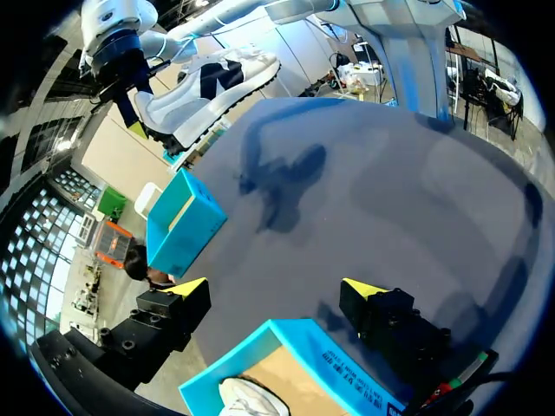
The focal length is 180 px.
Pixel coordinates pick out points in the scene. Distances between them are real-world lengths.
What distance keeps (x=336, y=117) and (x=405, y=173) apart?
0.344m

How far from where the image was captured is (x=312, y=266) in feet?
1.199

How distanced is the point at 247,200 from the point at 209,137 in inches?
64.53

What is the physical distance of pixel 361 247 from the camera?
0.329 metres

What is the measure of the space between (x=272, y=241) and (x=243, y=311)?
0.192m

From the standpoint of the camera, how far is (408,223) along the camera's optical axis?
29.3cm

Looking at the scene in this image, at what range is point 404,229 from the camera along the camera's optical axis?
0.293 m

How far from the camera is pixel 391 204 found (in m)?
0.332

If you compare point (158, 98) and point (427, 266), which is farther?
point (427, 266)

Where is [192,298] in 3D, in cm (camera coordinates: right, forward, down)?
(-4.5, 8.3, 4.6)

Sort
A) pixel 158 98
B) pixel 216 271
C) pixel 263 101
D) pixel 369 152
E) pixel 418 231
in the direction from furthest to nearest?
pixel 263 101
pixel 216 271
pixel 369 152
pixel 418 231
pixel 158 98

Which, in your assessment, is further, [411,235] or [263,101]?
[263,101]

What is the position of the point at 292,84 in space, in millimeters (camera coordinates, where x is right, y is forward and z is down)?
(240, 2154, -1830)

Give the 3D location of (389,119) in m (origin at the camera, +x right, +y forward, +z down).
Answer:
(0.351, 0.431, -0.287)

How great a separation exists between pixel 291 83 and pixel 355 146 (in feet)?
7.712

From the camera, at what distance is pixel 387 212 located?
0.330 meters

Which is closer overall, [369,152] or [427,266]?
[427,266]

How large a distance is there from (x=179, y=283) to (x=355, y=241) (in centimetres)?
59.9

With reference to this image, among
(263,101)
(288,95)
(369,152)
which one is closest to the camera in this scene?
(369,152)

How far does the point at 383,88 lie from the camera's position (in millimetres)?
1614

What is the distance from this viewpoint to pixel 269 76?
247mm

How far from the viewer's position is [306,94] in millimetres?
2308

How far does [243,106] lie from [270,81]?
7.006ft
